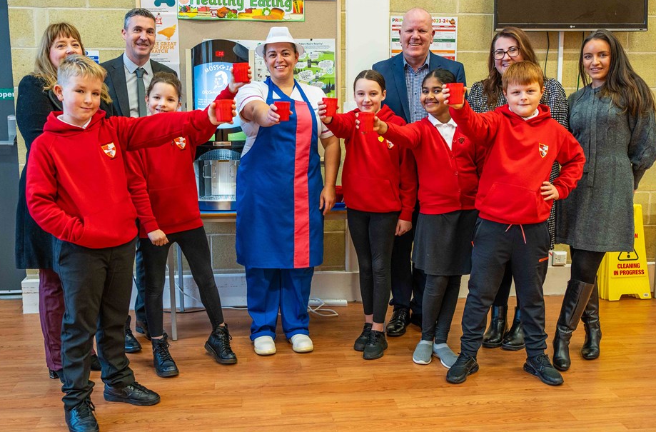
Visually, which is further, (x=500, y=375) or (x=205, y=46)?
(x=205, y=46)

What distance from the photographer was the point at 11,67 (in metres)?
3.90

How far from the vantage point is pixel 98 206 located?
216cm

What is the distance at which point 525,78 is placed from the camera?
2.44 meters

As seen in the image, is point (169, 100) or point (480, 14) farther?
point (480, 14)

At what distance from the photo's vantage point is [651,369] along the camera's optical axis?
2.78 meters

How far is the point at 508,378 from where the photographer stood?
268 centimetres

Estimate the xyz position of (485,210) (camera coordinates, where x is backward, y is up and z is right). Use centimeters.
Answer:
(-255, 2, 65)

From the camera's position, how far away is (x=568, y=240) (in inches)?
112

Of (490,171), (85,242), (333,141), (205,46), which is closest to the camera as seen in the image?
(85,242)

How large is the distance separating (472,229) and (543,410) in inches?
32.6

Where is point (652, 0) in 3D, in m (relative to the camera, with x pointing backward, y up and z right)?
(-3.94, 1.38, 2.08)

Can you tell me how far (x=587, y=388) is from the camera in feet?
8.46

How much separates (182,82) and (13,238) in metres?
1.53

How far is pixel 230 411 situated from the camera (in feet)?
7.85

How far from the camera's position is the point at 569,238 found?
2.84 m

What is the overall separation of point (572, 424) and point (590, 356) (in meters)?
0.72

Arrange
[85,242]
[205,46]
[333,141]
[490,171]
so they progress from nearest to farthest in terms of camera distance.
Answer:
1. [85,242]
2. [490,171]
3. [333,141]
4. [205,46]

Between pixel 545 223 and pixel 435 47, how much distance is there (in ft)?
5.47

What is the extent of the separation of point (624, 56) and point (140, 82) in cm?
226

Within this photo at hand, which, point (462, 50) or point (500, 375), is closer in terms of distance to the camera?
point (500, 375)

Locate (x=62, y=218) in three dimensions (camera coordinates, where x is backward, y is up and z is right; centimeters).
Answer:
(-208, -1, -89)

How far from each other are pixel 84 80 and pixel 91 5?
1.78 metres
